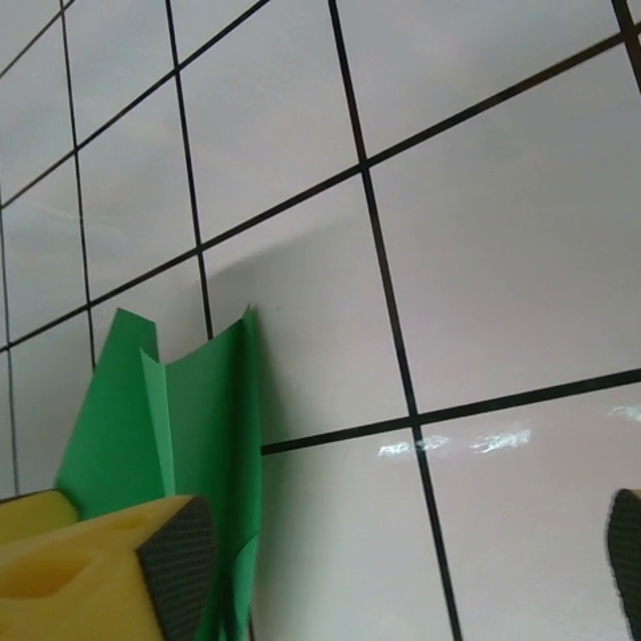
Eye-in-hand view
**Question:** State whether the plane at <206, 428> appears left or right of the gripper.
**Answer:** Left.

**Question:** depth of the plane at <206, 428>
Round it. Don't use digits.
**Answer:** Twenty centimetres.

